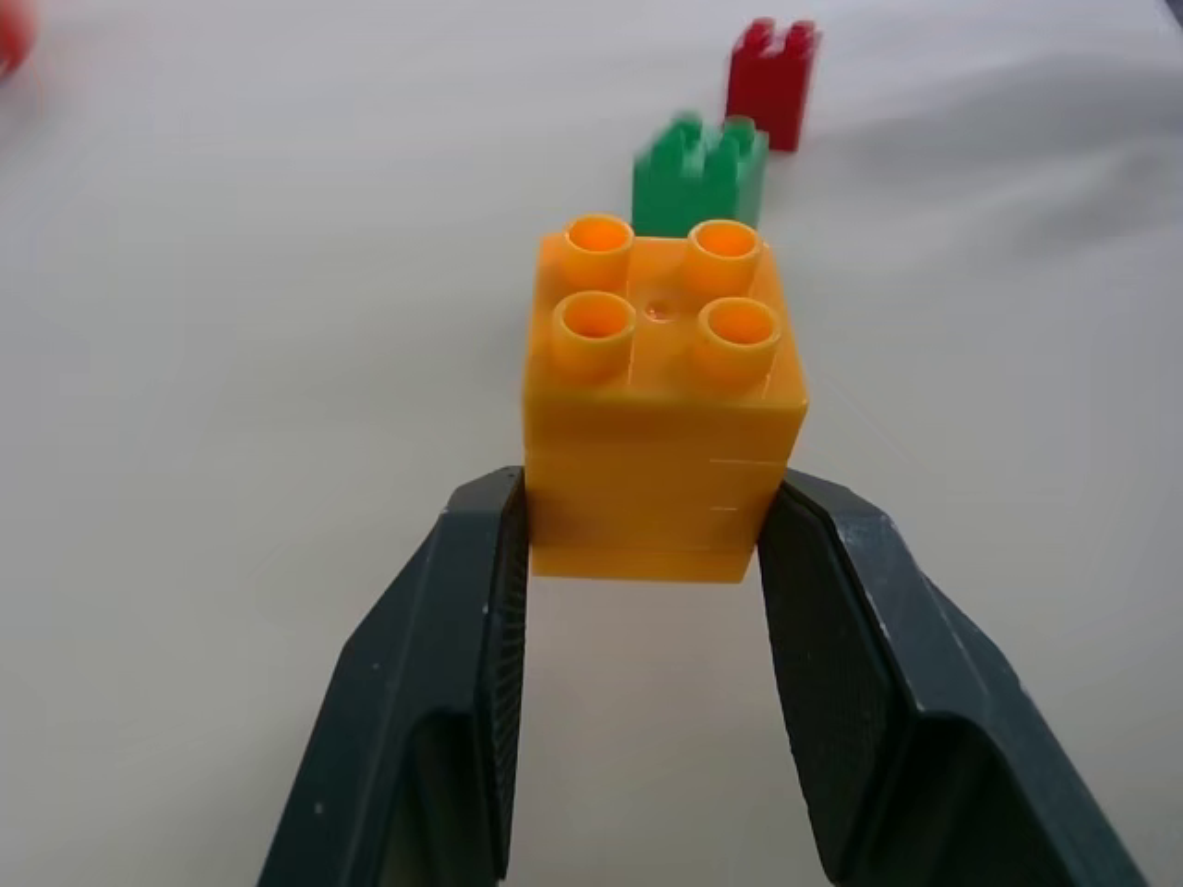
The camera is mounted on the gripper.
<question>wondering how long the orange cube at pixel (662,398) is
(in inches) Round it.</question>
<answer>2 inches.</answer>
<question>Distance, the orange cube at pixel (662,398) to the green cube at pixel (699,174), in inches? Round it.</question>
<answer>Close to 6 inches.</answer>
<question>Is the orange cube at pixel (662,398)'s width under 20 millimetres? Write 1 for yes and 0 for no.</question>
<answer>0</answer>
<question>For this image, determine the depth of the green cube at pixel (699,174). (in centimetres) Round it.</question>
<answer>It's 21 centimetres away.</answer>
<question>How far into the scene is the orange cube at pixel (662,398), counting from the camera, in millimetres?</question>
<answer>Estimated at 84 millimetres.</answer>
